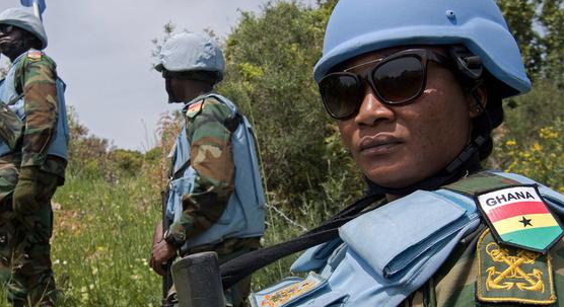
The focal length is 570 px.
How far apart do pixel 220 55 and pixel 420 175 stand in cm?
233

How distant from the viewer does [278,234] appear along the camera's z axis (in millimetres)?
4500

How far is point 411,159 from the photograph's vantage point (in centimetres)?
108

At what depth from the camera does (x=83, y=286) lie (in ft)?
15.1

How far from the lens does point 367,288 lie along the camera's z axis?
0.92 m

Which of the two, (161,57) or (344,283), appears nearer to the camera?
(344,283)

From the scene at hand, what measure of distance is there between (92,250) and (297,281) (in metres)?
4.59

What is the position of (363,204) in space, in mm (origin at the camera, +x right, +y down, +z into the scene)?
(189, 117, 1332)

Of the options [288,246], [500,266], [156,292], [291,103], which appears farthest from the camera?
[291,103]

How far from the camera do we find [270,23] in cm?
886

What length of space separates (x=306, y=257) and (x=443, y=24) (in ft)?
1.94

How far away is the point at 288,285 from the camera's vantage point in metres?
1.14

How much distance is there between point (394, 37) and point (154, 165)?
7.12 metres

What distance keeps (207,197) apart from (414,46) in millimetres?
1827

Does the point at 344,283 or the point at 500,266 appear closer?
the point at 500,266

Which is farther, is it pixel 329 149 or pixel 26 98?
pixel 329 149

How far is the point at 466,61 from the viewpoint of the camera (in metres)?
1.08

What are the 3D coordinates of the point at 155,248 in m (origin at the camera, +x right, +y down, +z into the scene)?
(-0.66, 0.50, 2.97)

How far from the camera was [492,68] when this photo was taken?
1.11 meters

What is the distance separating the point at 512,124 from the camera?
8148mm

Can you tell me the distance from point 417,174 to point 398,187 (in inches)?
2.2

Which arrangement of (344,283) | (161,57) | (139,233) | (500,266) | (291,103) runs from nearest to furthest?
(500,266) → (344,283) → (161,57) → (139,233) → (291,103)

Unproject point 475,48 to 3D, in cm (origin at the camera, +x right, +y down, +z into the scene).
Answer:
(37, -20, 109)
